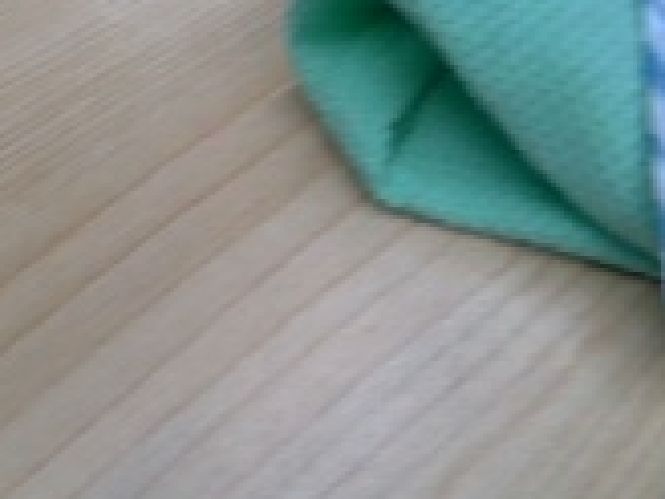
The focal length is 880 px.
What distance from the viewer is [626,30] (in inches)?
5.93

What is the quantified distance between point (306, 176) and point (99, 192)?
0.038 meters

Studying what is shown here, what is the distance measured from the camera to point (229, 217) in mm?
158

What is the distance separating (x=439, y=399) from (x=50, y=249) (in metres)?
0.071

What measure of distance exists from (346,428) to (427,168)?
0.051 m

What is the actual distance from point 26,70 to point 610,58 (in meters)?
0.107

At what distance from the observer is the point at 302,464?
0.444 ft

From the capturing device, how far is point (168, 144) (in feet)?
0.543

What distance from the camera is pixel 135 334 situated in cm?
14.4

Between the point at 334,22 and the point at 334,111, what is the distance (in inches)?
0.63

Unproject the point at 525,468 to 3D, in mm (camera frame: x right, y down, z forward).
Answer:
(29, 34, 138)

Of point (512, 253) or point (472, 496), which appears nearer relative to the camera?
point (472, 496)

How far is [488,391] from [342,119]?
0.054 meters

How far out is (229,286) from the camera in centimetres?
15.1

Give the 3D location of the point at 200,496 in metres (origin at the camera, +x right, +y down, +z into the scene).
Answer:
(-0.020, 0.038, 0.131)

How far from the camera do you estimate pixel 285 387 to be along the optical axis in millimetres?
142

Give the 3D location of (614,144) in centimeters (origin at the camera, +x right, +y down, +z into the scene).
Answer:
(4.3, -1.6, 14.7)

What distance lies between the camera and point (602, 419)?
0.144 metres

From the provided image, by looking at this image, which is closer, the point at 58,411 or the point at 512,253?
the point at 58,411

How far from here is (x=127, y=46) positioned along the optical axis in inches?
7.01
